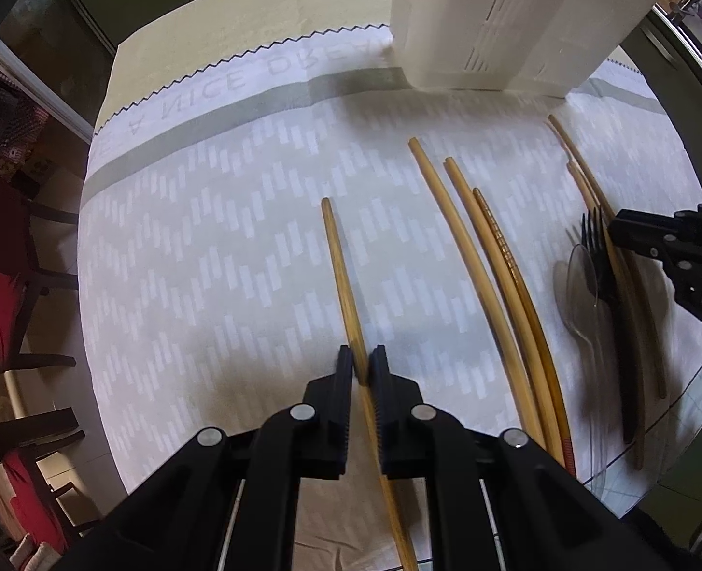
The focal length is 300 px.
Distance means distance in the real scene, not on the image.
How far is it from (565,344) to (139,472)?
262mm

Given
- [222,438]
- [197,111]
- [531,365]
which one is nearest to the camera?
[222,438]

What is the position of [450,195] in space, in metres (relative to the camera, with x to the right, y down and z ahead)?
(0.049, -0.044, 0.136)

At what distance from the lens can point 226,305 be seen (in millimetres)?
133

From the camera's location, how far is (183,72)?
0.154 meters

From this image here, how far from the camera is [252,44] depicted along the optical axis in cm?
15.5

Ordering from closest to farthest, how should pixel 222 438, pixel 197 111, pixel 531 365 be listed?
pixel 222 438 < pixel 531 365 < pixel 197 111

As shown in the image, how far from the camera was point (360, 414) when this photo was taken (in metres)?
0.126

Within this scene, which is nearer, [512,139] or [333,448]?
[333,448]

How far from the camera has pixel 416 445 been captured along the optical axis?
72 millimetres

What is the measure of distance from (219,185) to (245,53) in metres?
0.112

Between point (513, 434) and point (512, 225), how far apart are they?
0.354 feet

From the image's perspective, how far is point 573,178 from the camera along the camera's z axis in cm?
13.8

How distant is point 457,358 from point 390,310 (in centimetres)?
3.9

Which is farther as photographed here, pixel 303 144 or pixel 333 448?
pixel 303 144

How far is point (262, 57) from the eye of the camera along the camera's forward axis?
0.152m

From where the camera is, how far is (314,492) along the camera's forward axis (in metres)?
0.122

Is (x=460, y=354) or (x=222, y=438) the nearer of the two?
(x=222, y=438)

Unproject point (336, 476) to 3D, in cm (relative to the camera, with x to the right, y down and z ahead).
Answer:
(-0.4, 5.2, 6.9)

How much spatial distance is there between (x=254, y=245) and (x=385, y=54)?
14.8 centimetres

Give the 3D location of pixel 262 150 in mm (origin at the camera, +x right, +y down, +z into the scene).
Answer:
(-48, -72, 142)

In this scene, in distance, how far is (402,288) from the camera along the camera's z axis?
132mm

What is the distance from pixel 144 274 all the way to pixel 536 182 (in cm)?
22.7
